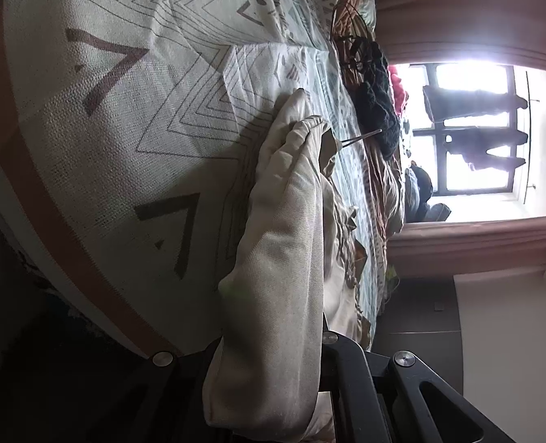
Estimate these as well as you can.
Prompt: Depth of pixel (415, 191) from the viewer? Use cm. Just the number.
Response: 182.9

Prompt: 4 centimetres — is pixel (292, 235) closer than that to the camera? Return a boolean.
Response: False

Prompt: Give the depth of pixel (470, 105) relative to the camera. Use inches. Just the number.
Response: 54.7

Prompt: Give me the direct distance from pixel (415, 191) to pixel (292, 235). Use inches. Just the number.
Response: 83.2

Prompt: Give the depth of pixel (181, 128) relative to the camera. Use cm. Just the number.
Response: 11.2

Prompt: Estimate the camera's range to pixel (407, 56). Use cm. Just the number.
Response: 113.9

